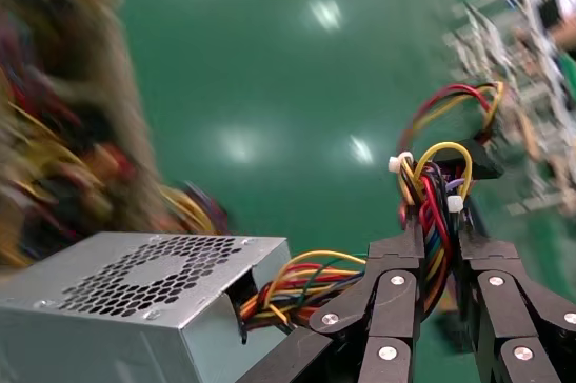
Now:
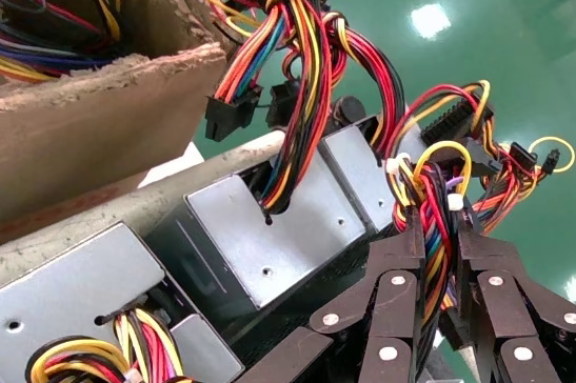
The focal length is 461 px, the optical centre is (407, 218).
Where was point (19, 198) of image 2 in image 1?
out of view
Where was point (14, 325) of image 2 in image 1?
out of view
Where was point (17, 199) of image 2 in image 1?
out of view
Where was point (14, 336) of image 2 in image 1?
out of view
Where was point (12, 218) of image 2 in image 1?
out of view
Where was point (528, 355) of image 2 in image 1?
on the gripper
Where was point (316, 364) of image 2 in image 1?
on the gripper
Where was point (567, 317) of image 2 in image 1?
on the gripper
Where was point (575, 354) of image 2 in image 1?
on the gripper
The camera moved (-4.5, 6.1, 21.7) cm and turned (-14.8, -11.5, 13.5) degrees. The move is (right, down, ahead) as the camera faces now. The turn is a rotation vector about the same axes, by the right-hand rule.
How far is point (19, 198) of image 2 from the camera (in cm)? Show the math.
In image 1: out of view, so can't triangulate
Depth by eye ≈ 24.6 cm
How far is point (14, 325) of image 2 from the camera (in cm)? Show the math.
In image 1: out of view, so can't triangulate
Depth by eye ≈ 15.9 cm
